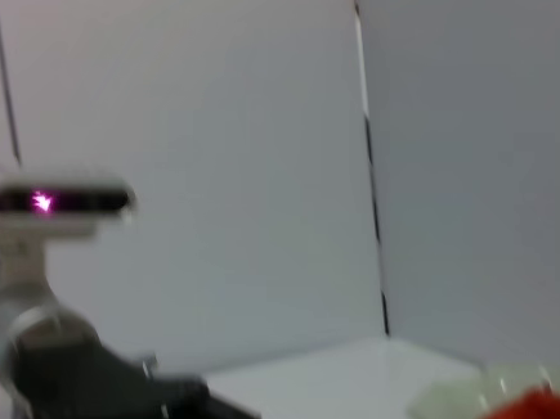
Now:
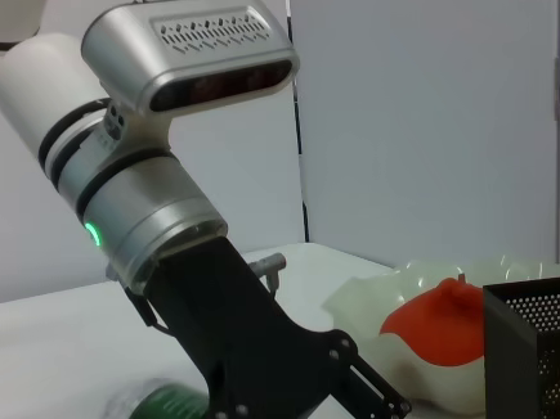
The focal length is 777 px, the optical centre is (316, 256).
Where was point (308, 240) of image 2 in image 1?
[389, 334]
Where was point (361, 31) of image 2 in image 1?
[436, 135]
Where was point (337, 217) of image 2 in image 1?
[417, 312]
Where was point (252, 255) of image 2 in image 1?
[334, 349]
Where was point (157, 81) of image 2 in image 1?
moved
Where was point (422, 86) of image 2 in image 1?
[499, 188]
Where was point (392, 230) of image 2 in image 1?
[472, 327]
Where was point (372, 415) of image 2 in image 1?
moved
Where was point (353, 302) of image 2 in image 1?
[436, 407]
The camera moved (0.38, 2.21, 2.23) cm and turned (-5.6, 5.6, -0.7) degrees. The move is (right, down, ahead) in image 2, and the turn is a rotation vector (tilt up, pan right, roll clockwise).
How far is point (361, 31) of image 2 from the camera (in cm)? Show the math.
Match in image 1: (436, 135)
Lens distortion: small
Corrected for the turn = (436, 135) rotated by (5.6, -5.6, 0.7) degrees = (363, 58)
Disparity in y = 58 − 31 = 27 px
Pixels from centre = 58 − 256 = -198 px
Depth = (focal length × move down − pixels from centre × move ahead) / disparity = (777 × 2.21 − (-198) × 2.23) / 27 = (1717.17 − (-441.54)) / 27 = 2158.71 / 27 = 80.0 cm
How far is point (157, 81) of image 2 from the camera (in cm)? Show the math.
Match in image 1: it moved, so can't triangulate
Estimated depth ≈ 29.1 cm
